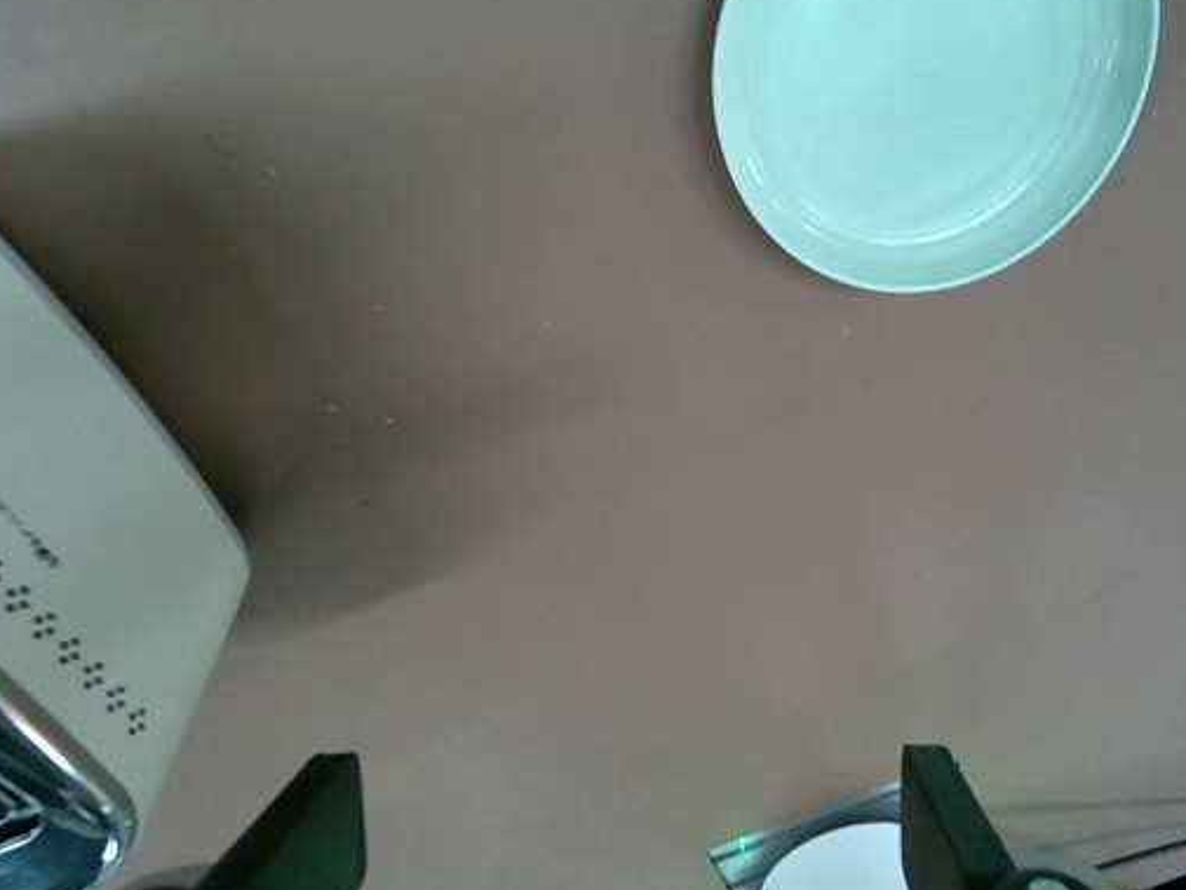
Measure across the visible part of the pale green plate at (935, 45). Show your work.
Real size ≈ 19.6 cm
Edges: (715, 71), (1149, 71)
Size in the image = 1149 − 715 = 434 px
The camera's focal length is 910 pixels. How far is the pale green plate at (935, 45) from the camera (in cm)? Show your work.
Depth = focal length × real size / size in the image = 910 × 19.6 / 434 = 41.1 cm
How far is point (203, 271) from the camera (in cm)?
40.6
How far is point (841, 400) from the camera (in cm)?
49.0
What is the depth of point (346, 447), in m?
0.460
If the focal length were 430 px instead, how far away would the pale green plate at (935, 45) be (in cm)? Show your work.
Depth = focal length × real size / size in the image = 430 × 19.6 / 434 = 19.4 cm
